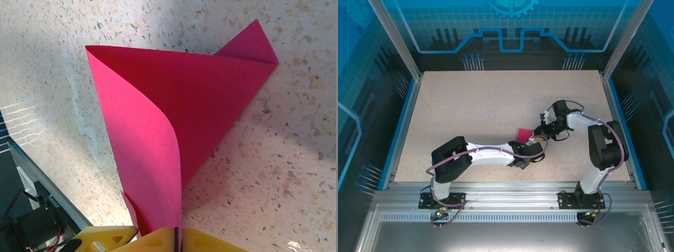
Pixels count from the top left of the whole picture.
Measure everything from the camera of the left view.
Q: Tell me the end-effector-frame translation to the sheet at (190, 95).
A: 0.4 cm right / 4.2 cm up / 3.0 cm forward
